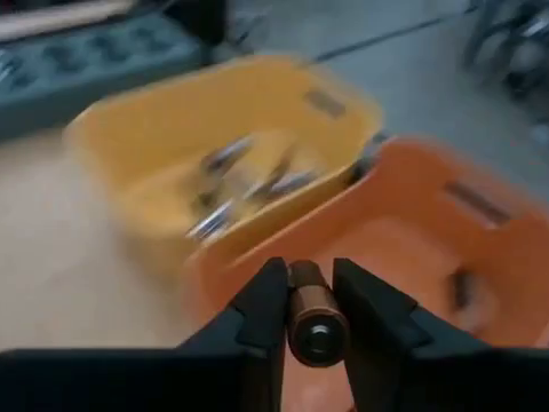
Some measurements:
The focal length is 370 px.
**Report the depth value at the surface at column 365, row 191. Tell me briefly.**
Around 28cm.

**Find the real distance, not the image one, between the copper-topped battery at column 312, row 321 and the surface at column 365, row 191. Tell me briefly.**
roughly 21cm

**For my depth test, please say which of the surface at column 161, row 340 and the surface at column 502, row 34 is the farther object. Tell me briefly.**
The surface at column 502, row 34 is more distant.

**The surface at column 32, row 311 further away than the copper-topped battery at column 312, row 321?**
Yes.

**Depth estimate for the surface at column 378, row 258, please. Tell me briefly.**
Estimated at 28cm.

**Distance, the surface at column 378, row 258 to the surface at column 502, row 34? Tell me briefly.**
It's about 301cm.

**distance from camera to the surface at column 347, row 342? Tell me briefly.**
8cm.

